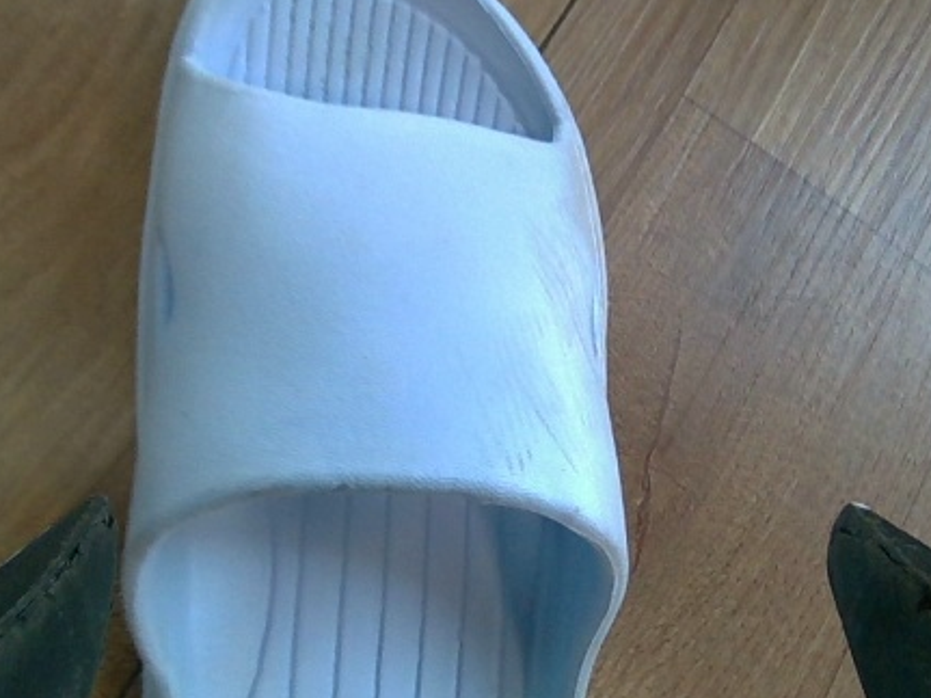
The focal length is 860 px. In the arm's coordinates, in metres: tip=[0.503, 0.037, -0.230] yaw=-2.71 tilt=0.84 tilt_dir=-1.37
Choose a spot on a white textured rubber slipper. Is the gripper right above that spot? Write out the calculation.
White textured rubber slipper: pixel (374, 567)
Where the gripper would land: (345, 548)
Gap right in the picture ≈ 0.006 m
Gap up in the picture ≈ -0.003 m
Picture right, in the arm's axes = (cos(yaw), sin(yaw)) = (cos(-2.71), sin(-2.71)) = (-0.908, -0.418)
Picture up, in the arm's axes = (-sin(yaw), cos(yaw)) = (0.418, -0.908)
Move = gap right × picture right + gap up × picture up = 0.006 × (-0.908, -0.418) + (-0.003) × (0.418, -0.908) = (-0.007, 0.000) m
Goal = tip + move = (0.503, 0.037) + (-0.007, 0.000) = (0.496, 0.037) m
Distance to move = √((-0.007)² + 0.000²) = 0.007 m
Lined up (within 0.02 m)? 0.007 < 0.02, so yes
